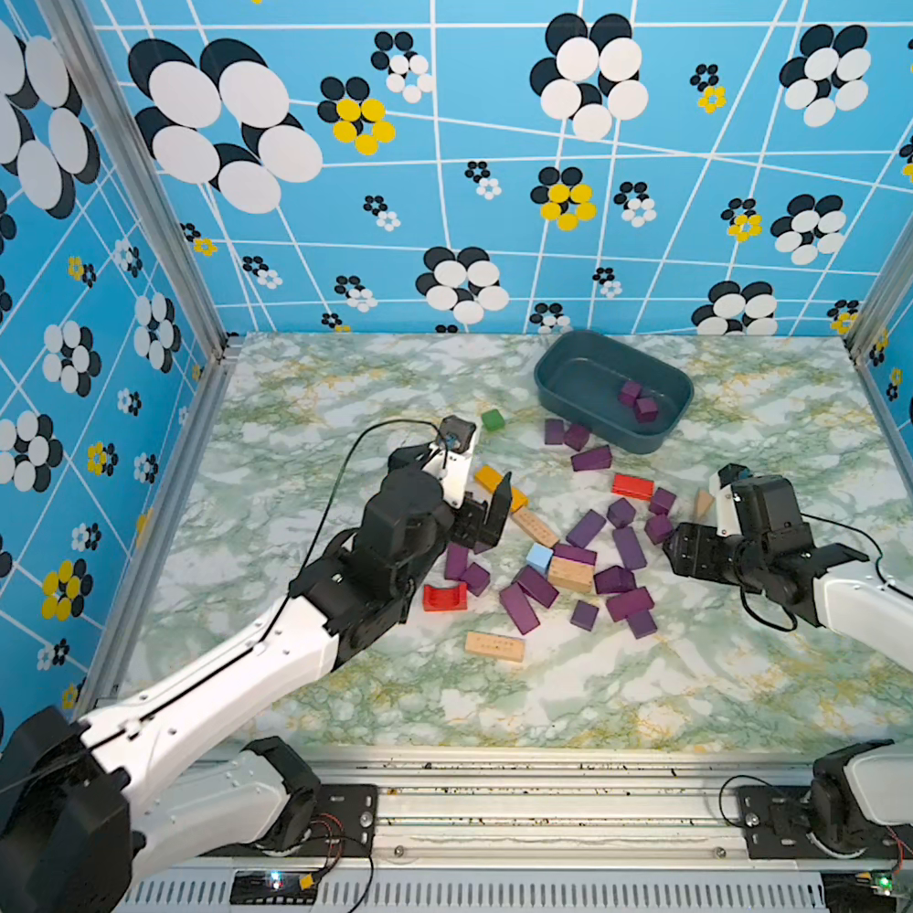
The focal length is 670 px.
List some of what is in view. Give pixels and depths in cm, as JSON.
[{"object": "purple flat brick", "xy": [620, 605], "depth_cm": 91.7}, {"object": "small purple cube", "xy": [641, 623], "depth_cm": 89.4}, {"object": "engraved natural wood brick", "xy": [536, 527], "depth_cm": 97.6}, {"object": "purple wedge near bin", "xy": [599, 457], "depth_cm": 107.1}, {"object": "red flat brick", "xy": [640, 488], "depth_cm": 101.4}, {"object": "small purple front cube", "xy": [583, 617], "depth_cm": 89.9}]
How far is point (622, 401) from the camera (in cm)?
112.5
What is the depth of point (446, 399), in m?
1.145
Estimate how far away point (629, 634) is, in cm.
89.3
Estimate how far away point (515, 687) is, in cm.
85.0
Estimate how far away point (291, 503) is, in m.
1.025
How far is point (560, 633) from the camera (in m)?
0.898
